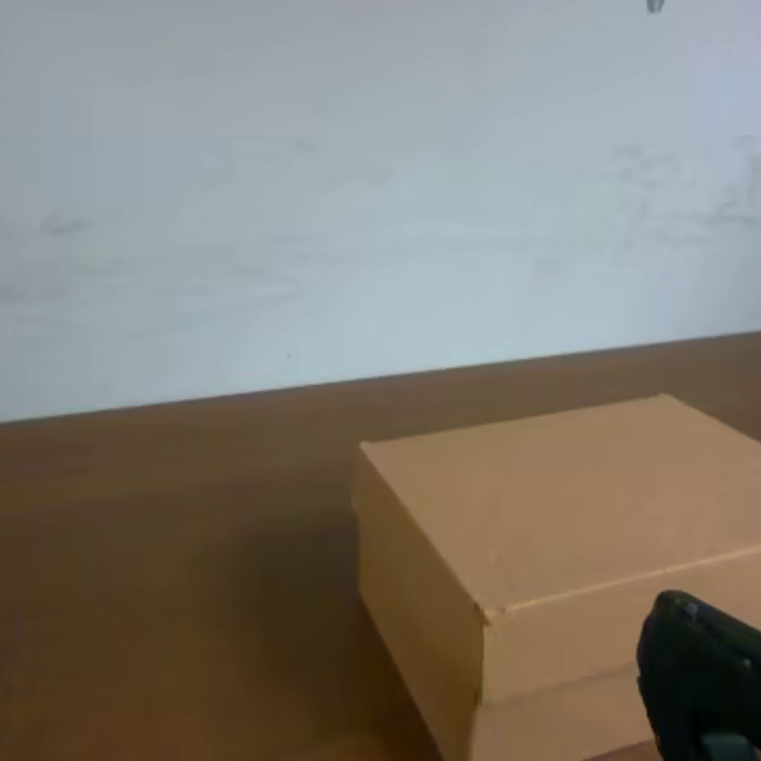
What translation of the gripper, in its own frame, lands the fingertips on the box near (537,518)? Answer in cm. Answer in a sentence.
It's 9.8 cm to the right, 11.1 cm down and 16.9 cm forward in the gripper's frame.
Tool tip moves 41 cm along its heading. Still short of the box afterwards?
no
